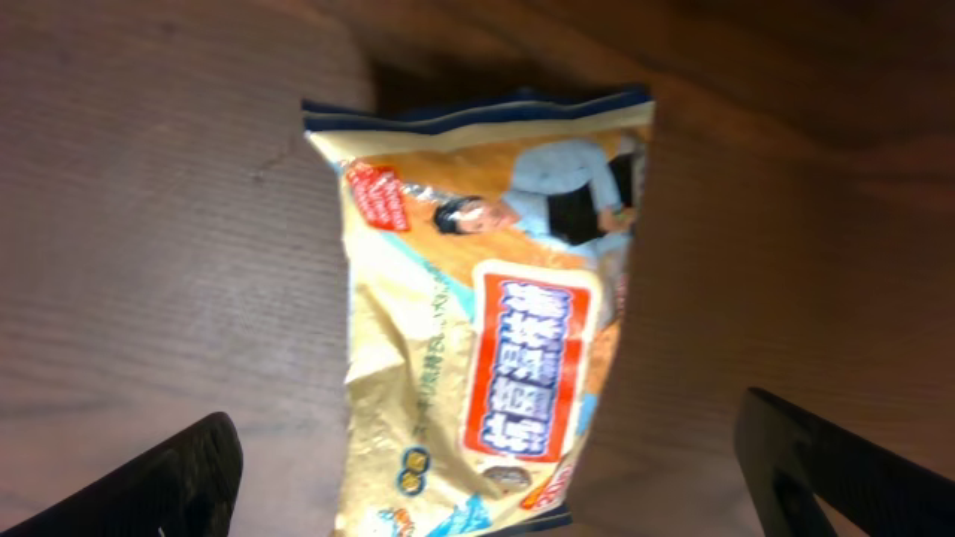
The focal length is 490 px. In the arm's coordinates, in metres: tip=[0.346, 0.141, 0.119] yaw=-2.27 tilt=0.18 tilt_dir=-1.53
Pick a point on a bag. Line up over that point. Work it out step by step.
Bag: at (493, 188)
Spot straight below the gripper: (441, 280)
Offset right in the picture ~ 0.017 m
Offset up in the picture ~ 0.038 m
Picture right, in the arm's axes = (cos(yaw), sin(yaw)) = (cos(-2.27), sin(-2.27)) = (-0.644, -0.765)
Picture up, in the arm's axes = (-sin(yaw), cos(yaw)) = (0.765, -0.644)
Move = offset right * picture right + offset up * picture up = 0.017 * (-0.644, -0.765) + 0.038 * (0.765, -0.644) = (0.018, -0.037) m
Goal = tip + move = (0.346, 0.141) + (0.018, -0.037) = (0.364, 0.104) m
Distance to move = sqrt(0.018**2 + (-0.037)**2) = 0.041 m
Lined up already (within 0.02 m)? 0.041 >= 0.02, so no
